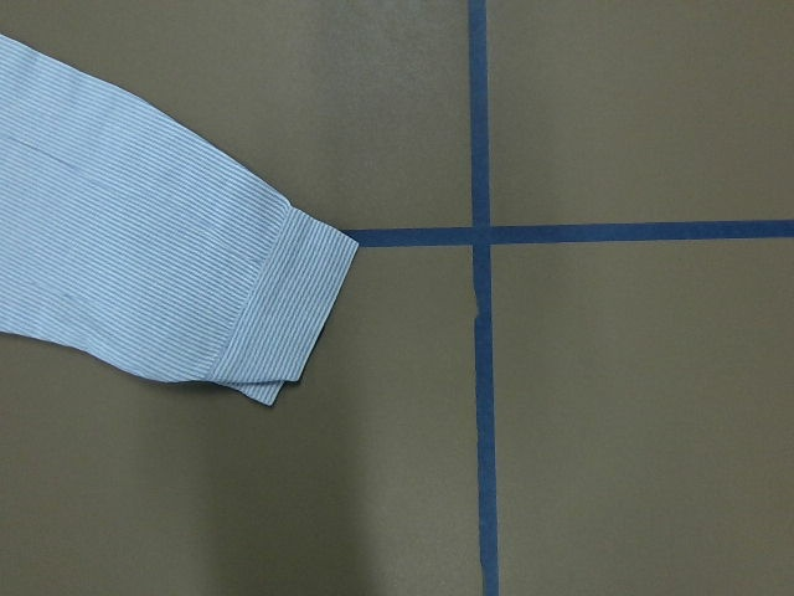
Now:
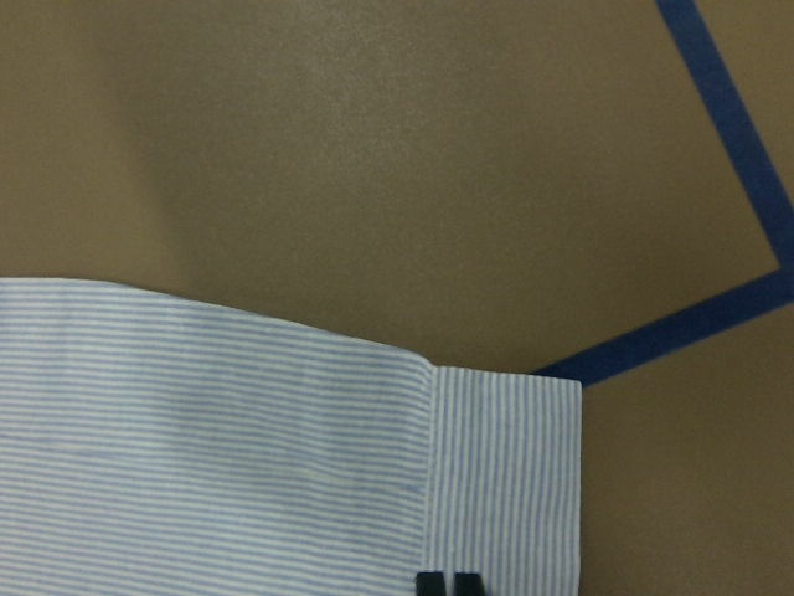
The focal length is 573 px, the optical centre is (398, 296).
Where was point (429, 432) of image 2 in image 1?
[276, 237]
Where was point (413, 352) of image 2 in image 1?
[284, 196]
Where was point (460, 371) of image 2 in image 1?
[303, 214]
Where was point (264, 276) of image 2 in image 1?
[226, 130]
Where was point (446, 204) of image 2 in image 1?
[331, 132]
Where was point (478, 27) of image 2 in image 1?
[383, 52]
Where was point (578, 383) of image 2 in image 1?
[357, 243]
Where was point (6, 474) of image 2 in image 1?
[45, 176]
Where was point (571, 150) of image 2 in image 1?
[401, 131]
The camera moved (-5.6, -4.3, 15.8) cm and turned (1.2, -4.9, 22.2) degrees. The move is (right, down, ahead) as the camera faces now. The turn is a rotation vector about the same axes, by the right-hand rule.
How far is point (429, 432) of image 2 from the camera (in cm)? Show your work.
In image 1: (276, 237)
Lens distortion: small
With the camera's turn undone = (276, 237) rotated by (-1.2, 4.9, -22.2) degrees = (315, 290)
Parallax in y = 290 − 432 = -142 px
Pixels from centre = 290 − 296 = -6 px
Depth = (focal length × move down − pixels from centre × move ahead) ÷ parallax = (573 × (-4.3) − (-6) × 15.8) ÷ (-142) = (-2463.9 − (-94.8)) ÷ (-142) = -2369.1 ÷ (-142) = 16.7 cm
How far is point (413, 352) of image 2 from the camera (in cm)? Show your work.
In image 1: (284, 196)
Lens distortion: small
With the camera's turn undone = (284, 196) rotated by (-1.2, 4.9, -22.2) degrees = (307, 250)
Parallax in x = 307 − 413 = -106 px
Pixels from centre = 307 − 398 = -91 px
Depth = (focal length × move right − pixels from centre × move ahead) ÷ parallax = (573 × (-5.6) − (-91) × 15.8) ÷ (-106) = (-3208.8 − (-1437.8)) ÷ (-106) = -1771 ÷ (-106) = 16.7 cm
